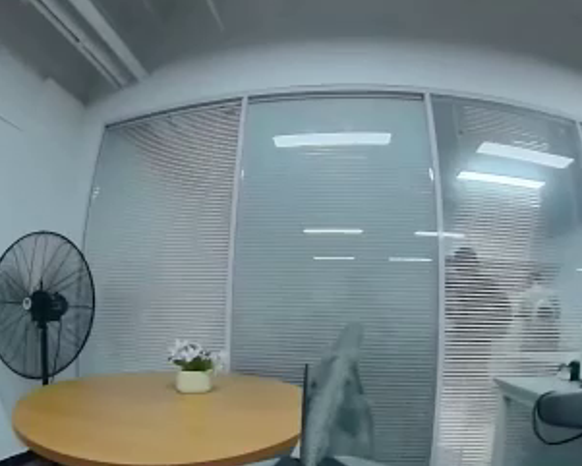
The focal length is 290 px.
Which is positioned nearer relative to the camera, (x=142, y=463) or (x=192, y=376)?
(x=142, y=463)

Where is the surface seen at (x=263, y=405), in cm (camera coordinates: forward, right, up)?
(78.9, -9.0, -52.4)

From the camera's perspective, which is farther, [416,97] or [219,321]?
[416,97]

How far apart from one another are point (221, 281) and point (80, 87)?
6.522ft

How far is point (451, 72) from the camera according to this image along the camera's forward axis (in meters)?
1.76

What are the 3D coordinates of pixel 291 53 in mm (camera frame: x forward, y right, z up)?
(1960, -9, 1237)

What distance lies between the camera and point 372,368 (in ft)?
4.24

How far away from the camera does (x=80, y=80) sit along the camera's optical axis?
2.04 metres

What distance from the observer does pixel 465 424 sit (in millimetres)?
1121

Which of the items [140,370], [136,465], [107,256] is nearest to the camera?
[136,465]

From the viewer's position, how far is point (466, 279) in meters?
1.36

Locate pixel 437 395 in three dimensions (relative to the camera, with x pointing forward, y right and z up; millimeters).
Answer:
(1197, 748, -781)

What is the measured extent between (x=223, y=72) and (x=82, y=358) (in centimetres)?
211.8

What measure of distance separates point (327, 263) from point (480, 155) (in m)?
1.11

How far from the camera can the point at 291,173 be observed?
166.9 cm

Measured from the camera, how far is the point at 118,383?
0.94 m

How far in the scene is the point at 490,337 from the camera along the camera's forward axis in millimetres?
1245

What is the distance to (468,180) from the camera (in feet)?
5.00

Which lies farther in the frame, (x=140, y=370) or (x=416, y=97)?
(x=416, y=97)

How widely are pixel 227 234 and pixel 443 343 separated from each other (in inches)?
50.45

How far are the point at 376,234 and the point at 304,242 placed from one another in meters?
0.37

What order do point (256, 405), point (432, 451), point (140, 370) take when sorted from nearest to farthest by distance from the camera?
point (256, 405)
point (432, 451)
point (140, 370)

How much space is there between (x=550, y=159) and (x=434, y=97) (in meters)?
0.82
